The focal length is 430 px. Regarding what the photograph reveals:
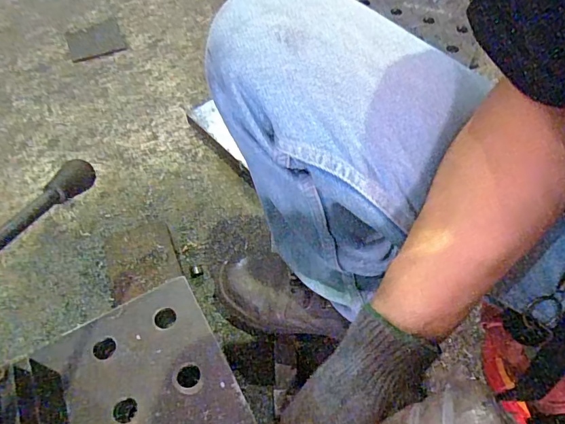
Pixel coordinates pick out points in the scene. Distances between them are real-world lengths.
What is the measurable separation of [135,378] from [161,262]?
175 millimetres

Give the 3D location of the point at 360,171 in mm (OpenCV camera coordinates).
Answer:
(58, -30, 320)

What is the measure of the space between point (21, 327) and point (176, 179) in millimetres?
323

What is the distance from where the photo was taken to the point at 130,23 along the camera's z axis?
3.332ft

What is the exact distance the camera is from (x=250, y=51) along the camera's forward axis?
0.288 metres

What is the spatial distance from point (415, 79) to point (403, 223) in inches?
4.22

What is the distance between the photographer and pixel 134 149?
0.797m

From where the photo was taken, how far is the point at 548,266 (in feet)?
1.096

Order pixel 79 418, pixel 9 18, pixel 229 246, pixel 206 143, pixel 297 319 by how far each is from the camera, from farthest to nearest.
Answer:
1. pixel 9 18
2. pixel 206 143
3. pixel 229 246
4. pixel 297 319
5. pixel 79 418

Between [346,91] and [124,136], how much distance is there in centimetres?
62.0

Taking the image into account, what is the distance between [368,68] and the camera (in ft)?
0.979

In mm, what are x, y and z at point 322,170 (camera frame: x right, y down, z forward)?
(30, -30, 320)

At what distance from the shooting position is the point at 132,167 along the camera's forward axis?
77.6 cm

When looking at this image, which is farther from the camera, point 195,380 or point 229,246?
point 229,246

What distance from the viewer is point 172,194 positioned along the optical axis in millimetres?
741

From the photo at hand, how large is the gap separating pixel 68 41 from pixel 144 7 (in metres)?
0.202

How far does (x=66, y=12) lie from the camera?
1.058 meters

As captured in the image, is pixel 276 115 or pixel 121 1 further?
pixel 121 1

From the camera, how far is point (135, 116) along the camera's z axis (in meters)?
0.841

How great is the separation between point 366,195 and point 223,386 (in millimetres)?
285

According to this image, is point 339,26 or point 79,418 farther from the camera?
point 79,418

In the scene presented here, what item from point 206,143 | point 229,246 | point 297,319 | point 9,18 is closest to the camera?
point 297,319

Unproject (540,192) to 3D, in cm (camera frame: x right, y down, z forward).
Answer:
(16.9, -1.3, 28.3)
